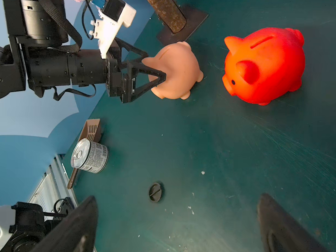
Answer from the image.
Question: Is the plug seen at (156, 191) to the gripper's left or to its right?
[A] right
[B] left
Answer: B

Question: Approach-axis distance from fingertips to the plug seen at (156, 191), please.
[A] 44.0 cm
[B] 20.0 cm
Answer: B

